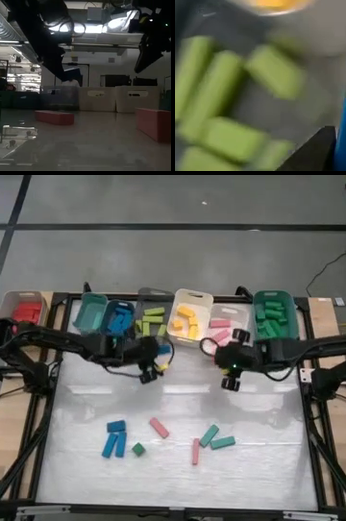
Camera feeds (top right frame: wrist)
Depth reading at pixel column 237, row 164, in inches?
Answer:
About 9.3 inches.
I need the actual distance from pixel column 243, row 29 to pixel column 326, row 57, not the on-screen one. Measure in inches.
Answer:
About 3.5 inches.
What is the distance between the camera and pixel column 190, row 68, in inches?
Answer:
About 11.2 inches.
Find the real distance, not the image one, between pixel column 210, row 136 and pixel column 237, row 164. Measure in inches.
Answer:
About 1.3 inches.
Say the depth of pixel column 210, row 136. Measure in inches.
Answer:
About 10.0 inches.
